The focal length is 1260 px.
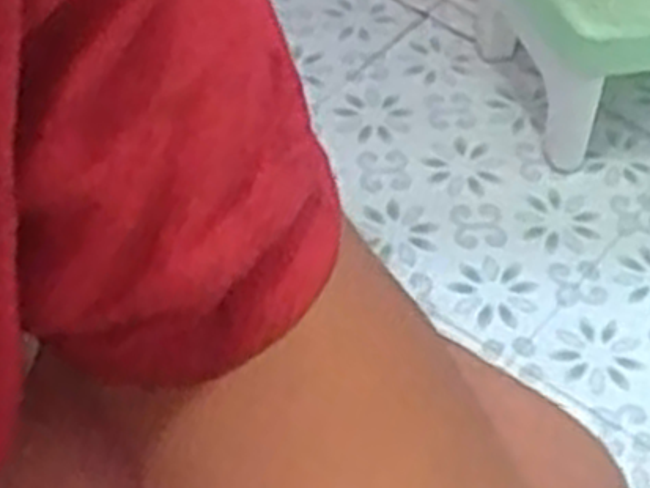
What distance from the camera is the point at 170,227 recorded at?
28.3cm

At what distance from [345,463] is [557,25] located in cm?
82.3

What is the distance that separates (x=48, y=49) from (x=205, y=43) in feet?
0.147

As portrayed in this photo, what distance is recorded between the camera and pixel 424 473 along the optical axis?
1.002 feet

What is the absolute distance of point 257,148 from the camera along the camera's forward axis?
0.300m

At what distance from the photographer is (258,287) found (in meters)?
0.301

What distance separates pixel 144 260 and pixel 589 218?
86.6 cm

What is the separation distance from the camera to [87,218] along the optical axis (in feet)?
0.900

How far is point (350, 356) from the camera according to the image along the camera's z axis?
1.033 feet

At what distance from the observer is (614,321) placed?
40.70 inches

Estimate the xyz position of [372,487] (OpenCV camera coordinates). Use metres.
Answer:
(0.012, 0.059, 0.306)

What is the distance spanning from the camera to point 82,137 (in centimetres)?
26.2

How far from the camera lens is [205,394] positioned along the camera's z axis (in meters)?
0.329

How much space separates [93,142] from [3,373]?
68mm

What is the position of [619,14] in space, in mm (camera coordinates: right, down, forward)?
(247, -192, 1035)

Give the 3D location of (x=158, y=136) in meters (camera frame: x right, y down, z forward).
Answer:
(-0.035, -0.023, 0.272)

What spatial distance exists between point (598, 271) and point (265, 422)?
2.544ft
